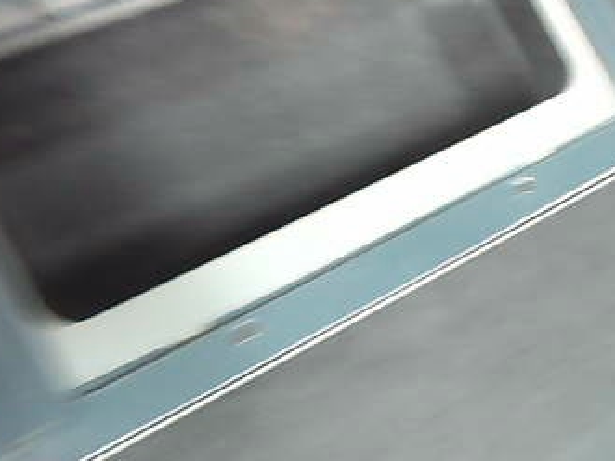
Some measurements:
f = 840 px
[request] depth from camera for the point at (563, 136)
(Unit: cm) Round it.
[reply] 33cm
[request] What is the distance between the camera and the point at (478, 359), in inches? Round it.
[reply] 13in
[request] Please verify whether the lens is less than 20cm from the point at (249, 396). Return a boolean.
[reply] false
